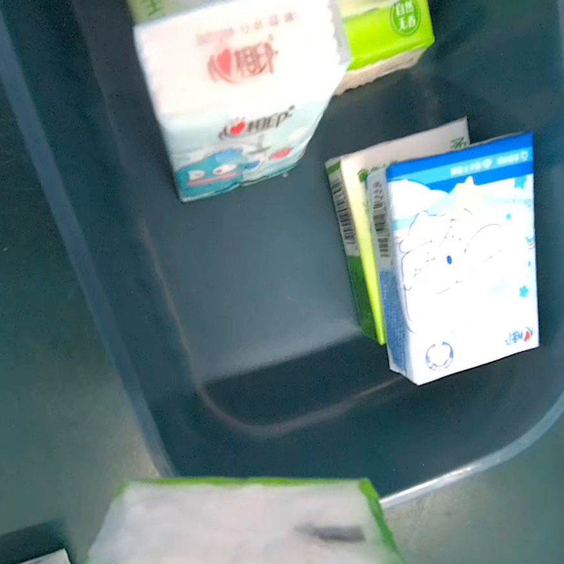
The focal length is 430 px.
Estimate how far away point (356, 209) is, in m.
0.173
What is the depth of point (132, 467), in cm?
21.3
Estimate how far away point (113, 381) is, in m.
0.203
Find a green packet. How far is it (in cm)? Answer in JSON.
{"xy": [388, 21], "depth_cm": 16.1}
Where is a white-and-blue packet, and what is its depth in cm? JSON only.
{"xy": [459, 263], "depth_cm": 15.6}
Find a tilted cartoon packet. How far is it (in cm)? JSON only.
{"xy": [241, 94], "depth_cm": 11.7}
